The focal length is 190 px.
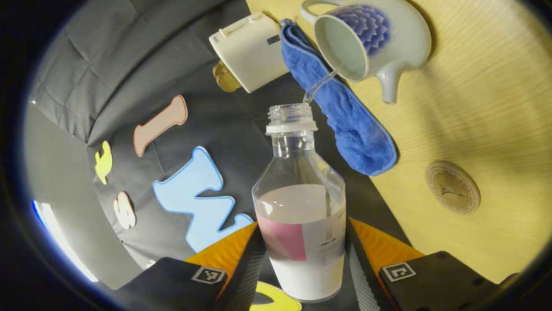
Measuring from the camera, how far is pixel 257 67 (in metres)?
0.408

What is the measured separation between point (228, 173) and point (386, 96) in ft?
1.587

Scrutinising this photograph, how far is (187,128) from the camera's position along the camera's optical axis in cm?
49.3

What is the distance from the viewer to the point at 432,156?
0.178m

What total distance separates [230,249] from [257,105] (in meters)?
0.471

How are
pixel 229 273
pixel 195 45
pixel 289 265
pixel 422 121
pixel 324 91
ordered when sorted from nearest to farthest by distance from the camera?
1. pixel 229 273
2. pixel 289 265
3. pixel 422 121
4. pixel 324 91
5. pixel 195 45

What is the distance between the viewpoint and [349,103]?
299mm

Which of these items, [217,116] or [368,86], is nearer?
[368,86]

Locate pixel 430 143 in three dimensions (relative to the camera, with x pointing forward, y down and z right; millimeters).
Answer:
(172, -12, 187)

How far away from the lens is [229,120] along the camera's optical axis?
1.652 feet

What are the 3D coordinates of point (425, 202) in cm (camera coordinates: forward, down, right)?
(25.7, 10.7, 27.2)

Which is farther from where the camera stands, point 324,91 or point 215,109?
point 215,109

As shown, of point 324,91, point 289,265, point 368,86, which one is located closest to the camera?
point 289,265

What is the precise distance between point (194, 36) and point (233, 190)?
54.2cm

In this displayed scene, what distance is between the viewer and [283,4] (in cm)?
25.2

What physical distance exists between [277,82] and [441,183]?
1.602 ft

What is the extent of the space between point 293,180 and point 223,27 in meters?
0.573

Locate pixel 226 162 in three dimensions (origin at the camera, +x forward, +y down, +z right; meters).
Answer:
(0.525, 0.024, -0.141)

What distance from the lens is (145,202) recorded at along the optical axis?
575mm

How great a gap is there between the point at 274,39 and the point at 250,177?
1.351 ft

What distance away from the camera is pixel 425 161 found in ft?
0.655

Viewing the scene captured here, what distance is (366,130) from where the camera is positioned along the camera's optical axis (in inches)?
11.41

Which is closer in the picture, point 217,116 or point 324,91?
point 324,91
